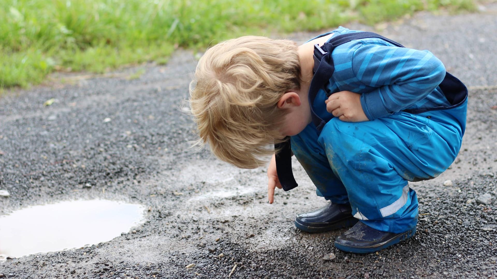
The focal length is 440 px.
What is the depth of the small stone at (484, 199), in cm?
208.6
